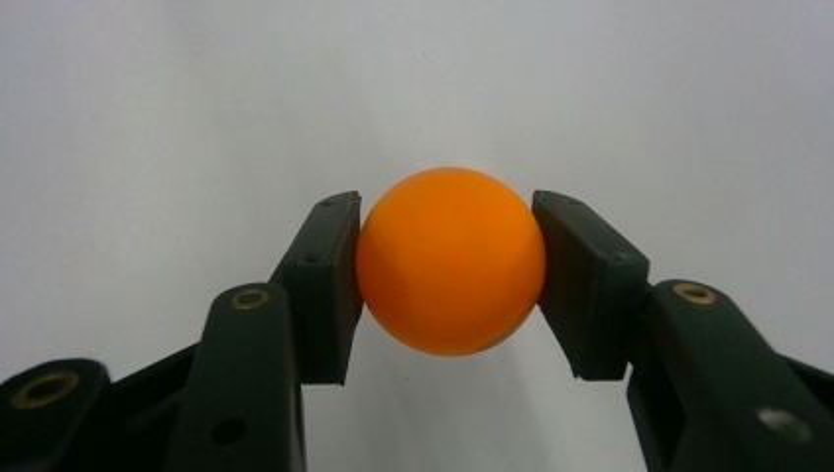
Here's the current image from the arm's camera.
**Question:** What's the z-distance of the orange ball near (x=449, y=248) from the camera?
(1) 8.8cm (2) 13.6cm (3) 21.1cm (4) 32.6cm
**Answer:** 1

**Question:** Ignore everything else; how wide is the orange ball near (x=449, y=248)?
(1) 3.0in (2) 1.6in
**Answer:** 2

